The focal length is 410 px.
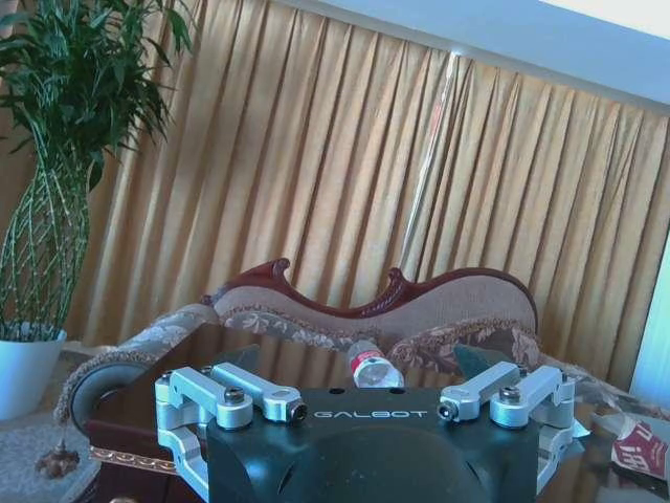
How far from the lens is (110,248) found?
2428mm

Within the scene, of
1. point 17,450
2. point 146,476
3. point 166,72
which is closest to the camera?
point 146,476

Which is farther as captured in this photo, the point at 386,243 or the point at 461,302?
the point at 386,243

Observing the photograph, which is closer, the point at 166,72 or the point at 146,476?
the point at 146,476

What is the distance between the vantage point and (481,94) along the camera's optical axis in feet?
8.66

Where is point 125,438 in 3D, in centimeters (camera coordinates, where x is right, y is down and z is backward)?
(-20.9, 18.0, -40.5)

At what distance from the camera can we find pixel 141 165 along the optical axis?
8.045ft

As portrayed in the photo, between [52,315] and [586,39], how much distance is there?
282.2cm

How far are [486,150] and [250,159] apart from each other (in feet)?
4.93

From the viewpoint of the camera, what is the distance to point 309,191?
2.54m

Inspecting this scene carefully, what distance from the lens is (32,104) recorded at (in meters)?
1.65

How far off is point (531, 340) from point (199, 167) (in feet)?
6.69

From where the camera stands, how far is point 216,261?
253.6 centimetres

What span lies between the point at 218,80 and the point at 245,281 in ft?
4.25

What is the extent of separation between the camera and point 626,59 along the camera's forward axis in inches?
81.65

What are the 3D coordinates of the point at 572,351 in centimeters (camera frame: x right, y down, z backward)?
(160.2, 64.7, -278.9)

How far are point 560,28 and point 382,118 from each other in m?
1.02

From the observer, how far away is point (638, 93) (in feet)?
7.83

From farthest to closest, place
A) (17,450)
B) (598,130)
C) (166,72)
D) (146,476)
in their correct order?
(598,130) > (166,72) > (17,450) > (146,476)

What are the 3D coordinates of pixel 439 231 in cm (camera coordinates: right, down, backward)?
(66.4, -16.5, -267.8)

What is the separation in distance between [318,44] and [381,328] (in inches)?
68.82

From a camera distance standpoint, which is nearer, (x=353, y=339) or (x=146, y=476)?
(x=146, y=476)

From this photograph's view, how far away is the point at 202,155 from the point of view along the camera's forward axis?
2.48 meters
